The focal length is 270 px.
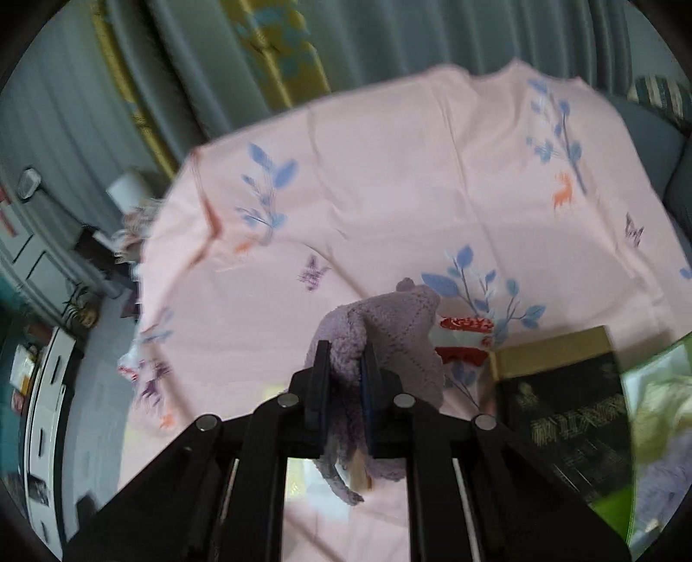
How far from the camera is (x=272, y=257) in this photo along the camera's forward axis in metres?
0.453

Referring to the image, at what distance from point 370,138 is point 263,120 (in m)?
0.600

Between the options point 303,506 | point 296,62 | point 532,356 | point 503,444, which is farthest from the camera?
point 296,62

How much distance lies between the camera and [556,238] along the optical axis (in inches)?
12.01

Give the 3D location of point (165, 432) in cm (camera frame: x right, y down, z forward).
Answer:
(-27.6, 22.7, 28.7)

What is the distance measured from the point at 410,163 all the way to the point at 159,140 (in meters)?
0.951

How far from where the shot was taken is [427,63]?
0.580 meters

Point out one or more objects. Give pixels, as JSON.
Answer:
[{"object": "lilac knit cloth", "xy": [389, 337]}]

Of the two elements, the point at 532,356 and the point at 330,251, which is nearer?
the point at 532,356

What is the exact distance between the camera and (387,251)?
391 mm

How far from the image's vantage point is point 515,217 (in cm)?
34.9

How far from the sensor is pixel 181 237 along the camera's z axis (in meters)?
0.510

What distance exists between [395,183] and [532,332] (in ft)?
1.038

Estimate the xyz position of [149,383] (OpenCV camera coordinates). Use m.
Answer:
(-0.350, 0.177, 0.351)

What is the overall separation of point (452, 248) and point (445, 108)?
253 millimetres

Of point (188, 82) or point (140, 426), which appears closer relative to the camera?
point (140, 426)

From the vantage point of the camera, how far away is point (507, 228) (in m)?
0.344

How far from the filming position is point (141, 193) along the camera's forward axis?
2.569 ft
